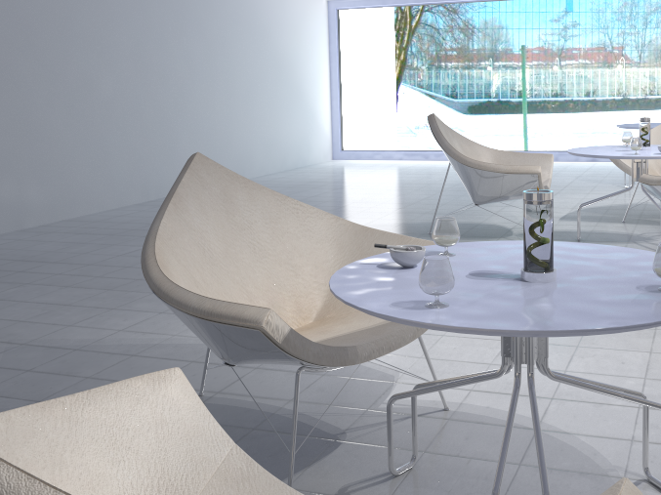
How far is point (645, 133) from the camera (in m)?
4.936
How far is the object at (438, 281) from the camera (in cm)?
161.4
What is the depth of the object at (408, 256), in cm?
196.5
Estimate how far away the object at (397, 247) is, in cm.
197.8
